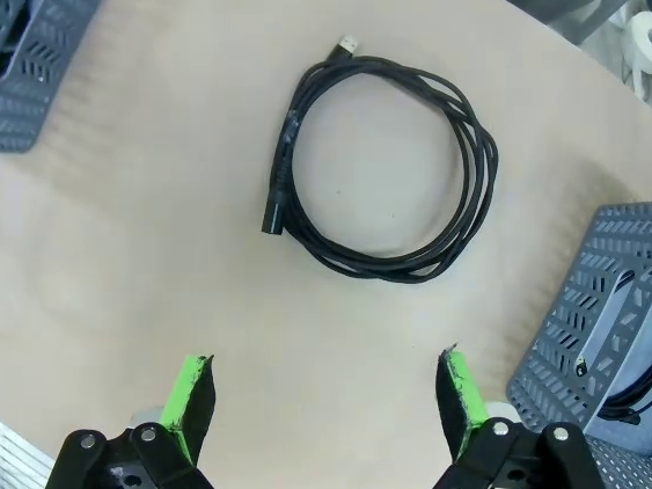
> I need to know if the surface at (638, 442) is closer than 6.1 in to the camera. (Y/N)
N.
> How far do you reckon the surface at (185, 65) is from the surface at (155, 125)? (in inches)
2.2 in.
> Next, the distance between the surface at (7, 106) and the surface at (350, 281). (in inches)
12.2 in.
